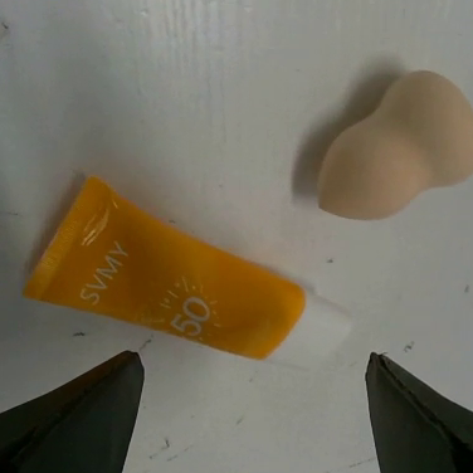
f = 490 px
**Question:** How far do the fingertips need to slide left or right to match up with the tube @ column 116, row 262, in centimetres?
**Answer:** left by 4.0cm

**Question:** Estimate the distance from the camera to the tube. (Unit: centimetres)
**Answer:** ~14.8cm

